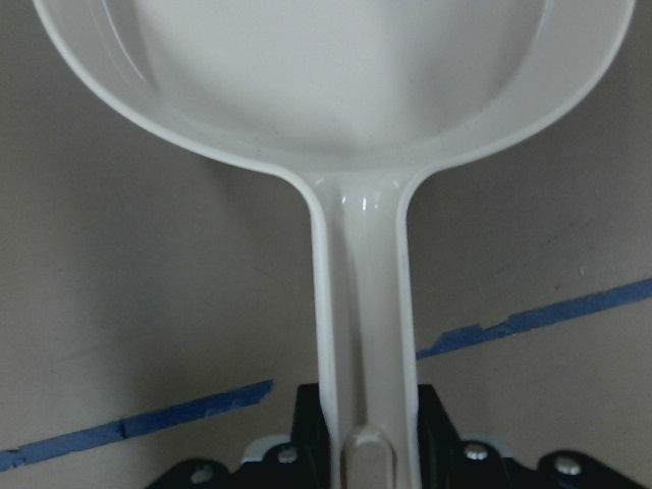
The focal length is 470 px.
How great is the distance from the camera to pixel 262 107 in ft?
0.70

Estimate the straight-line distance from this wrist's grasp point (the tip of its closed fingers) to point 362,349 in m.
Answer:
0.03

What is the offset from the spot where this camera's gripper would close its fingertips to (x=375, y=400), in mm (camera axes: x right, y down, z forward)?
(2, -11, -18)

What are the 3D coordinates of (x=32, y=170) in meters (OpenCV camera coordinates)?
(-0.143, -0.037, 0.228)

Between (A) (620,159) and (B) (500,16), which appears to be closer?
(B) (500,16)

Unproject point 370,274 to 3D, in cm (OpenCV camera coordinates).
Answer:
(1.3, 0.9, 15.0)

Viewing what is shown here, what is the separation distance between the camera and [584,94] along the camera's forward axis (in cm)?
16.3

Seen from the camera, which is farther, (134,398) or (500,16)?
(134,398)

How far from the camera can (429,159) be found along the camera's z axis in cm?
16.2

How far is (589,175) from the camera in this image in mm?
249

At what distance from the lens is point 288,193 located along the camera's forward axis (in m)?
0.24

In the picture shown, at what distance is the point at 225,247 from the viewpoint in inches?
9.29

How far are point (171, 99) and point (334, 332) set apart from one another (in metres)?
0.13

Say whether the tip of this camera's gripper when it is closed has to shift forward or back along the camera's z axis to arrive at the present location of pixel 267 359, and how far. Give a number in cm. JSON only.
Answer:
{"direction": "forward", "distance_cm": 7.9}

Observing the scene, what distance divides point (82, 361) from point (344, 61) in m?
0.19

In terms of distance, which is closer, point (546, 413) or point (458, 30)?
point (458, 30)

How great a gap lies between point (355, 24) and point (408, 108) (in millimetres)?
45

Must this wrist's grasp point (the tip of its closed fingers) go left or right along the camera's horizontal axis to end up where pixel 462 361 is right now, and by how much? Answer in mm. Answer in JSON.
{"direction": "right", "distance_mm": 57}

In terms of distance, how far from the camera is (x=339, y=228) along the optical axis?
15.0cm

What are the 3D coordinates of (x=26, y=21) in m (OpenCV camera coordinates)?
(-0.145, -0.108, 0.226)

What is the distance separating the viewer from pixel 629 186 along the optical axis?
0.823ft

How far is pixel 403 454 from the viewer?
0.454 feet

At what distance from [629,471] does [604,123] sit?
188mm

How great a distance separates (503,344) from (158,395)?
179mm

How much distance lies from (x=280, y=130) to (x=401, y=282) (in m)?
0.10
